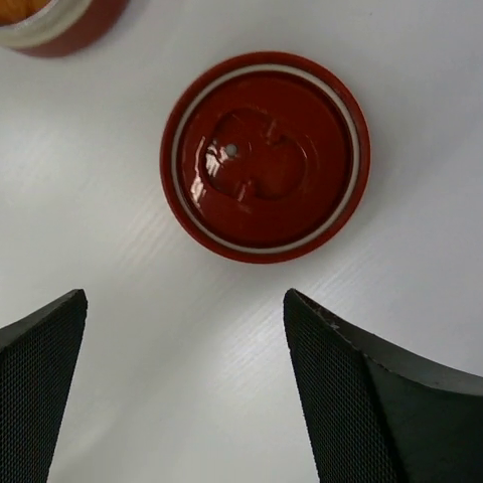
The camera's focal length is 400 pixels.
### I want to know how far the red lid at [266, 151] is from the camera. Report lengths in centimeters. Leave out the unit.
22.9

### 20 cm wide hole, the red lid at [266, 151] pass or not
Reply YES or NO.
YES

